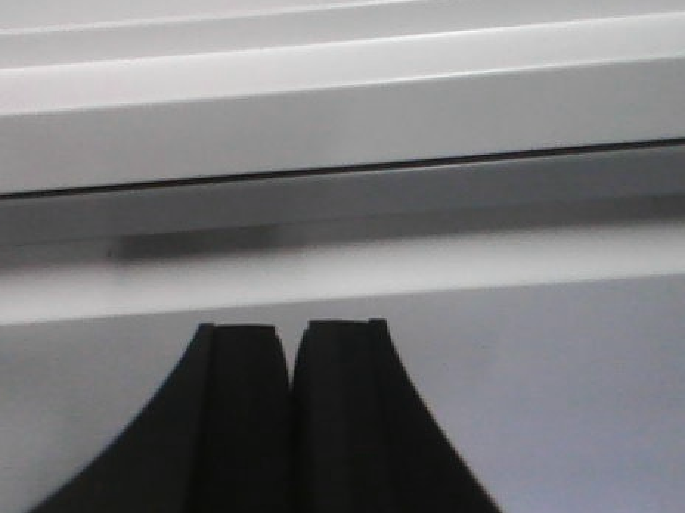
How far does pixel 539,254 lie from the point of view of this shot? A rough figure will do.
9 inches.
Seen from the camera, which is farther off, pixel 495,294 or pixel 389,465?
Pixel 495,294.
Camera distance of pixel 14,466? A rough figure will do.
10 inches.
